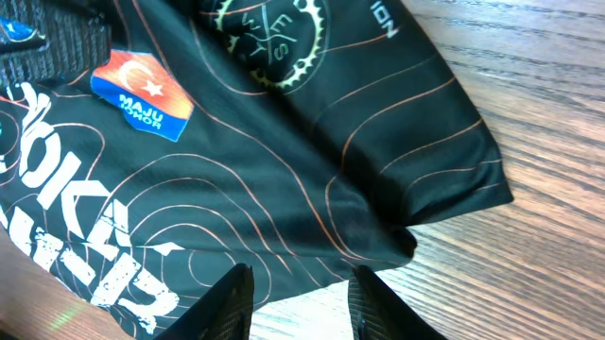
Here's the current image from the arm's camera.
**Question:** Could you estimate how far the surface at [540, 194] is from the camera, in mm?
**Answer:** It's about 123 mm away.

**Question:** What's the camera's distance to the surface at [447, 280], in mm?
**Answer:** It's about 150 mm away.

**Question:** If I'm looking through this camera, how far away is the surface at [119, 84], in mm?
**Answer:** Looks like 151 mm.

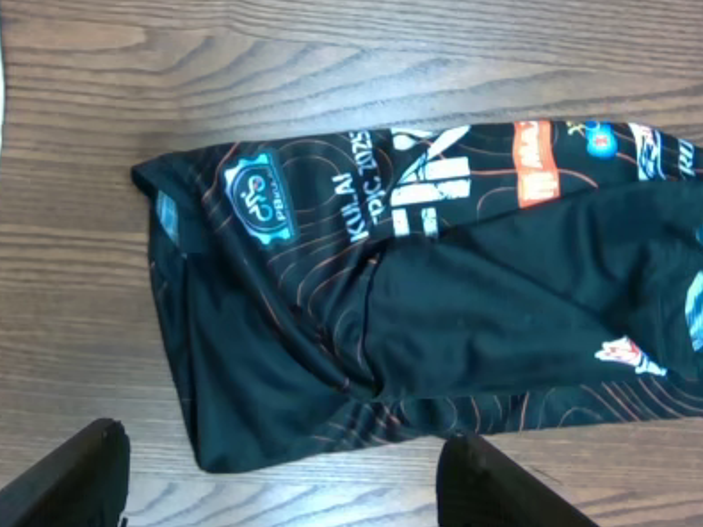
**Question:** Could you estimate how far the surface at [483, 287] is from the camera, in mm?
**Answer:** It's about 361 mm away.

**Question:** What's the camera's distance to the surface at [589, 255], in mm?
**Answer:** It's about 376 mm away.

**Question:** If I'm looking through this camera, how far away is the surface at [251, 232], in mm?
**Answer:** Looks like 332 mm.

